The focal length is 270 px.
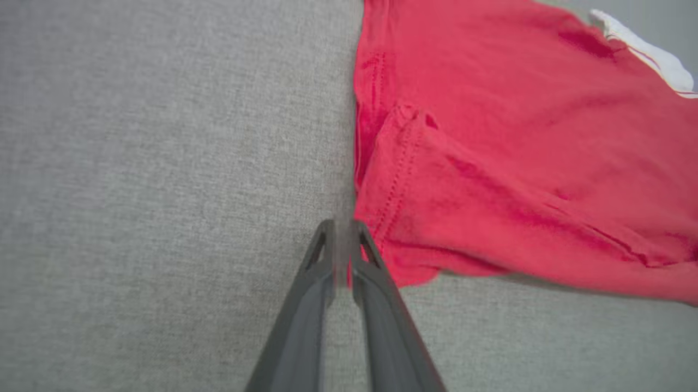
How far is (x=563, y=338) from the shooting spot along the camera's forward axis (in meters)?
0.143

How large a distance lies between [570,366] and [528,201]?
0.309 feet

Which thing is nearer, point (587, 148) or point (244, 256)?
point (244, 256)

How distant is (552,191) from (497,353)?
0.339ft

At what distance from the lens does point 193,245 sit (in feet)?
0.350

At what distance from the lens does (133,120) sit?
114mm

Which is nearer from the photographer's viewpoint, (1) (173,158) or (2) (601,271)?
(1) (173,158)

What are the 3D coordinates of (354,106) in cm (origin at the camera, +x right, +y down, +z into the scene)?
(0.2, -5.6, 14.7)

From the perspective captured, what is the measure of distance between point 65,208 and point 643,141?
0.377 metres

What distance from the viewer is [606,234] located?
0.160 metres

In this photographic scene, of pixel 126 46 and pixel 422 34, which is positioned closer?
pixel 126 46

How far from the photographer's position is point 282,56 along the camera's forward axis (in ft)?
0.475

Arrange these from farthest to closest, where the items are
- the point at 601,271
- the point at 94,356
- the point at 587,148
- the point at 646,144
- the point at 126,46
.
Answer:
1. the point at 646,144
2. the point at 587,148
3. the point at 601,271
4. the point at 126,46
5. the point at 94,356

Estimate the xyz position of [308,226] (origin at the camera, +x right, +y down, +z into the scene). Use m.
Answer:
(-0.019, 0.009, 0.121)

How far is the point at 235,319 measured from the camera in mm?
105

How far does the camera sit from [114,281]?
0.314ft

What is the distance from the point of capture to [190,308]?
0.101m

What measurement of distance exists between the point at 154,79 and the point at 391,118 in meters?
0.115

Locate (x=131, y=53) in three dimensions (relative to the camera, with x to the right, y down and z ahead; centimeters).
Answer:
(-10.7, -7.5, 12.3)

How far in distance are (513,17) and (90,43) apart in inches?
11.43

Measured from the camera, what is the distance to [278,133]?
130 mm

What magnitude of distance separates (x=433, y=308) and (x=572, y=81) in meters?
0.224

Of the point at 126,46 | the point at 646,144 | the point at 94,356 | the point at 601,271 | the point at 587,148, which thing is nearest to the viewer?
the point at 94,356
